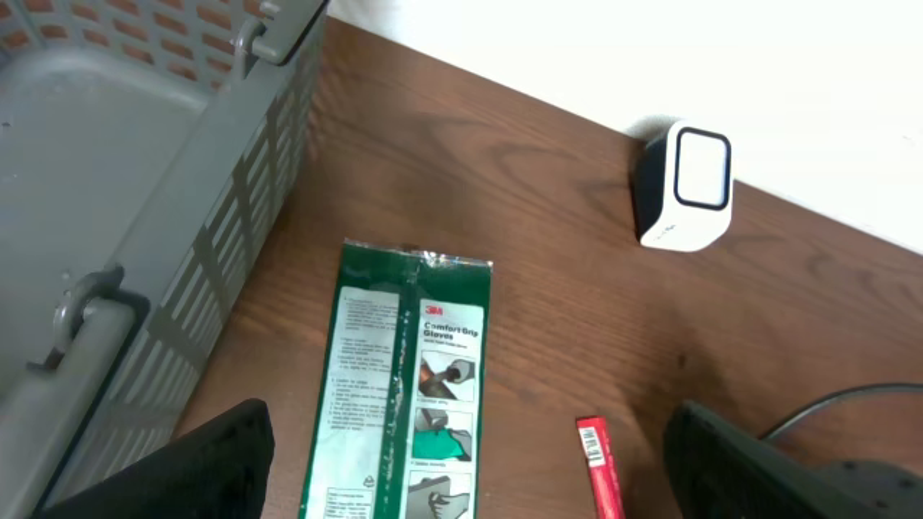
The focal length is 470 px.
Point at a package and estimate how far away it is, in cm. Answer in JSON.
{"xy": [392, 463], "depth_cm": 37.8}
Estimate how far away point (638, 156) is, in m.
0.58
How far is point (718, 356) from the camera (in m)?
0.51
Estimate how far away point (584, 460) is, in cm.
42.6
